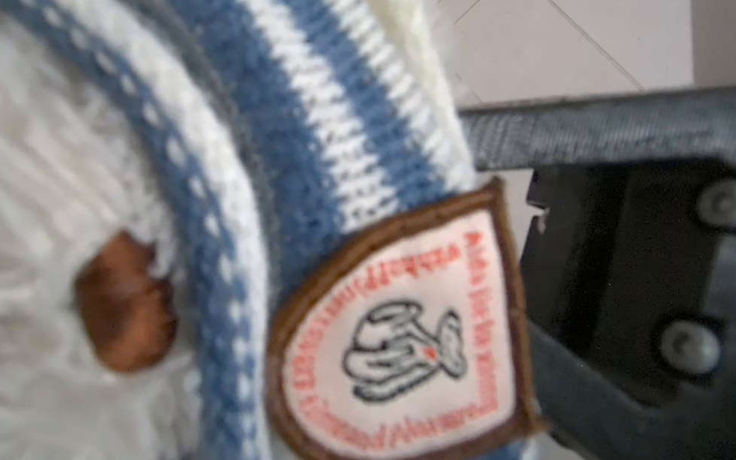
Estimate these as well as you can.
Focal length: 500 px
**Question:** Can you estimate how far the point at [726, 113] is from the point at [442, 166] in metres?
**Answer:** 0.051 meters

**Question:** Can you estimate how far the point at [252, 451] is from the point at [638, 299] in metres?
**Answer:** 0.071 meters

**Question:** Can you estimate how far the point at [651, 226] is from the point at [622, 327] in metres?
**Answer:** 0.017 meters

**Question:** How far into the scene is the point at [252, 451], counting from the camera in metres?
**Answer:** 0.061 meters

**Question:** Camera distance of the point at [733, 396] in metres?
**Answer:** 0.090 meters

